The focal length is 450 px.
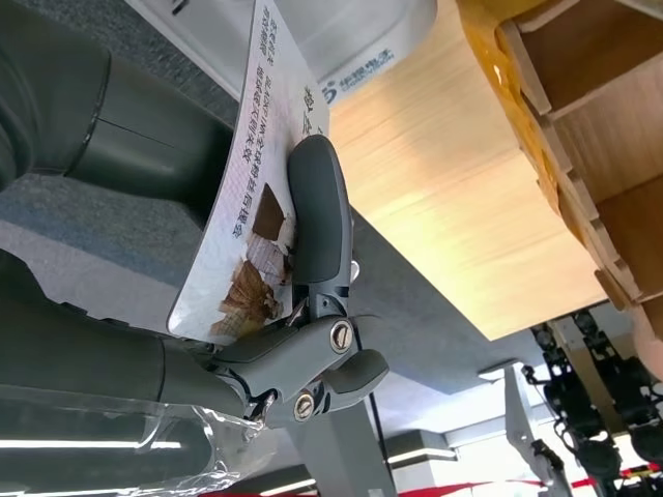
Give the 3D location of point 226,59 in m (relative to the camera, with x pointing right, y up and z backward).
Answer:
(-0.040, 0.071, -0.166)

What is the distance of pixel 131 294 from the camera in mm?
1691

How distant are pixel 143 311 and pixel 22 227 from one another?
2.143 ft

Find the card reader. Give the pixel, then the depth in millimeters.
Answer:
(346, 31), 168 millimeters

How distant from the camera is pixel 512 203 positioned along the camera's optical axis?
0.334m

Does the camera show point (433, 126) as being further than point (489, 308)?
No

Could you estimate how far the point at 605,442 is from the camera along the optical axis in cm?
164.9

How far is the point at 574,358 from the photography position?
191.1 cm

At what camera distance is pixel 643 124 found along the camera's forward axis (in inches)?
7.75

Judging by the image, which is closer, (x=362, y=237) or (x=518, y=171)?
(x=518, y=171)

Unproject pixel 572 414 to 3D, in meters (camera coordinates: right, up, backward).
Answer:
(0.915, -0.635, -1.758)

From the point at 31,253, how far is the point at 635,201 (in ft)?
5.285

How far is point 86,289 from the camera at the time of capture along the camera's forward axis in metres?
1.605

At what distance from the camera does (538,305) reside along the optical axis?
51.1 cm

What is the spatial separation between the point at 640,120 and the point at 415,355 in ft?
9.441

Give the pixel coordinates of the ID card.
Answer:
(258,198)

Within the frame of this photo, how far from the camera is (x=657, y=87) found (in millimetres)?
186

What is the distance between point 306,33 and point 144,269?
5.166 feet

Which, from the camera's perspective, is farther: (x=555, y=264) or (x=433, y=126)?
(x=555, y=264)
